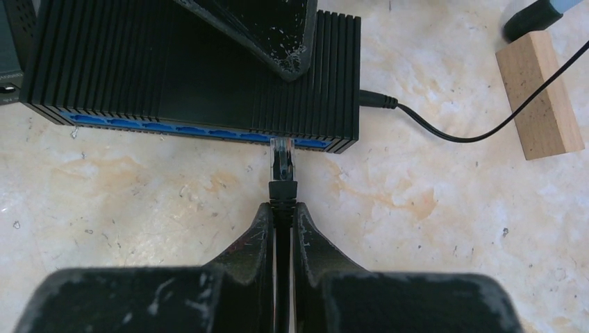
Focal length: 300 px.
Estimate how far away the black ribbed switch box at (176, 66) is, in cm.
12.4
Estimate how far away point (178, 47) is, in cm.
12.9
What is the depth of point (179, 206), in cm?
14.5
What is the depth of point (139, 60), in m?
0.125
